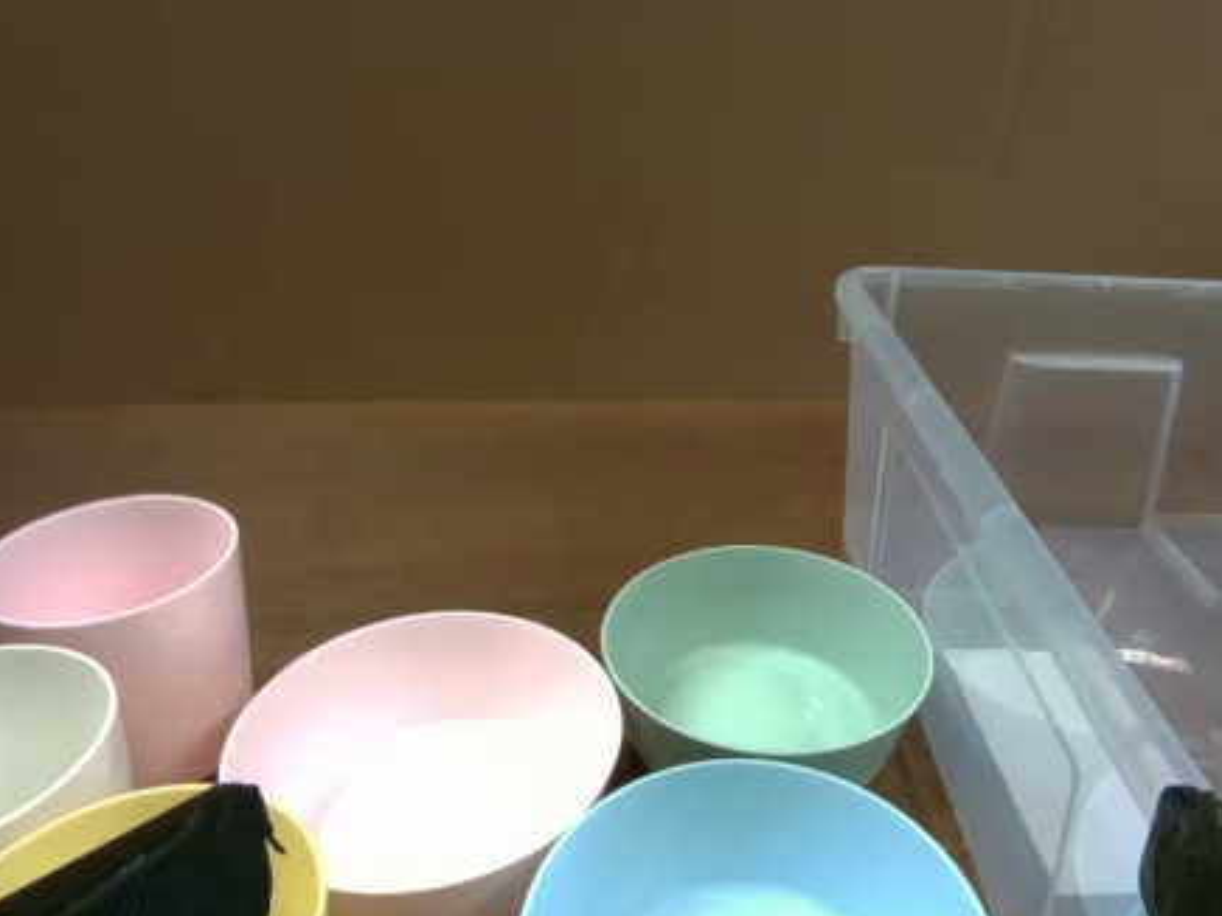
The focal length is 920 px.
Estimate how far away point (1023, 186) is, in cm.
58.1
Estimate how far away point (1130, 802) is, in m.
0.17
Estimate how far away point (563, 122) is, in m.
0.53
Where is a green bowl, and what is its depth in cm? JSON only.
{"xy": [771, 661], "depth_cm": 38.2}
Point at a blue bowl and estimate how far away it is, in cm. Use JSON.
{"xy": [745, 889], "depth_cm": 27.8}
